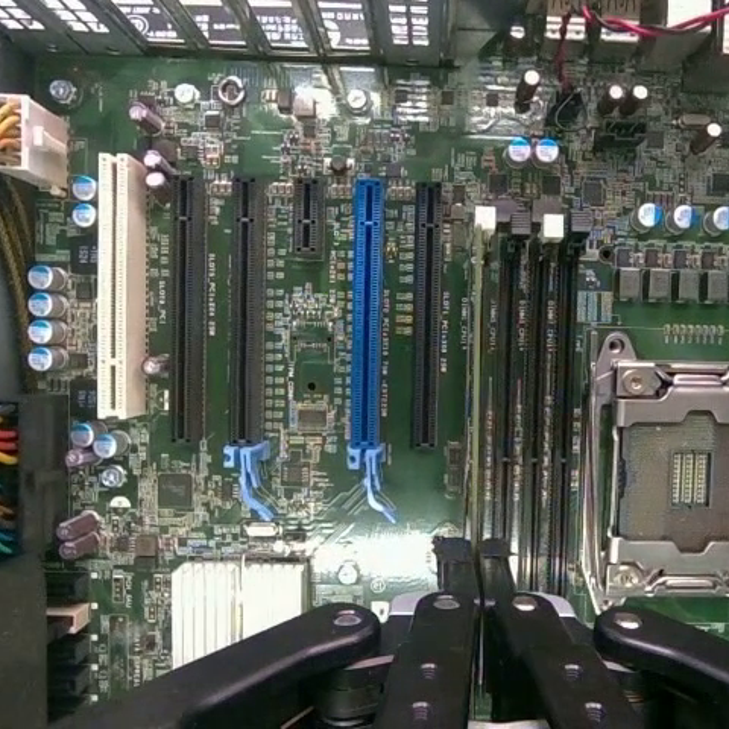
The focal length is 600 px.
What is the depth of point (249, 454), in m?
0.195
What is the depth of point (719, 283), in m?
0.209
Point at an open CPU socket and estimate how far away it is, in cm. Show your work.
Pixel: (693, 473)
Edges: (691, 595), (700, 362)
Size in the image = √((700 - 691)² + (595 - 362)²) = 233 px
Real size ≈ 8.3 cm
Depth = focal length × real size / size in the image = 600 × 8.3 / 233 = 21.4 cm
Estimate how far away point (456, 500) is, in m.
0.214
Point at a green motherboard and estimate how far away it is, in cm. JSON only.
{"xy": [678, 274], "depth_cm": 21.0}
